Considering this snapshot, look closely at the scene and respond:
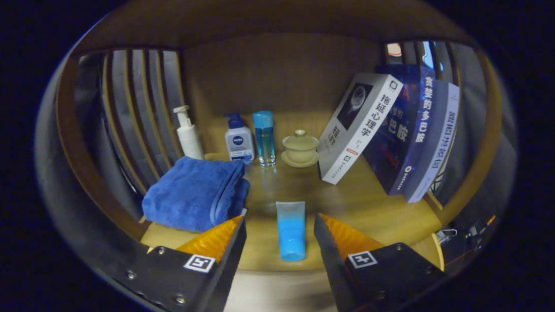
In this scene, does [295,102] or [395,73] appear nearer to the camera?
[395,73]

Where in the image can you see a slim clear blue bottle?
(264,138)

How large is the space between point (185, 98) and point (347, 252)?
0.453 metres

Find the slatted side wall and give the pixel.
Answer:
[140,115]

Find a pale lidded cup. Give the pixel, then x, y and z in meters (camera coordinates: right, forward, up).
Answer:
[300,148], at (0.046, 0.335, 0.018)

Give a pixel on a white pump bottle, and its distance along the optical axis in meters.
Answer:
(188, 134), 0.321 meters

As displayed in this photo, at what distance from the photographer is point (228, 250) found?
0.272ft

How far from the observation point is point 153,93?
9.28 inches

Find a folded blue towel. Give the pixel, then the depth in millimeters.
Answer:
(195,193), 217 millimeters

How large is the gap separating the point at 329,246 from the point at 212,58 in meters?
0.452

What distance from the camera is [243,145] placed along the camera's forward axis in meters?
0.373

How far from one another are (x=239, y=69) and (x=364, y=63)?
1.033 feet

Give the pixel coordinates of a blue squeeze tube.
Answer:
[291, 230]

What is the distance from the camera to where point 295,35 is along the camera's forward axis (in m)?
0.284

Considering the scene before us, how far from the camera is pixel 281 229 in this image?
201 millimetres

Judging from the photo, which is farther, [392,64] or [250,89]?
[250,89]

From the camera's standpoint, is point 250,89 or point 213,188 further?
point 250,89

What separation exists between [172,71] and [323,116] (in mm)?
407

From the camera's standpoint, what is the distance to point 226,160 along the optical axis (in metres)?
0.429

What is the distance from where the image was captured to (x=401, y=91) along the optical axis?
0.198 m

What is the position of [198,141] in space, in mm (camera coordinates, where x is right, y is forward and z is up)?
(-184, 354, 38)

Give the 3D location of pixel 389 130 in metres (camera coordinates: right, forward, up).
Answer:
(0.213, 0.259, 0.055)

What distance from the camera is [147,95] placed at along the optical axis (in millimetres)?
216
